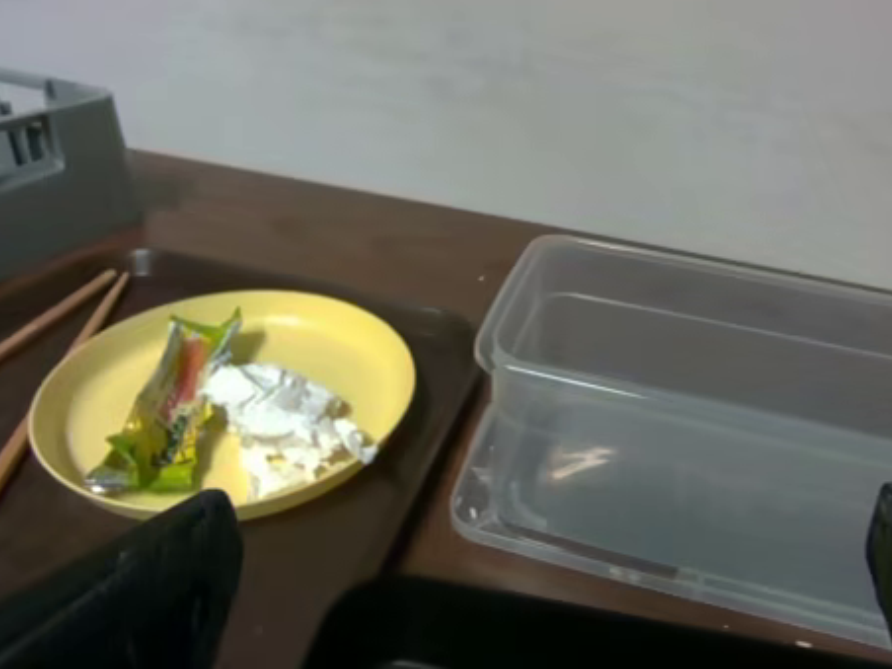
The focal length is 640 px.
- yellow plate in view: 1
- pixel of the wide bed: not visible
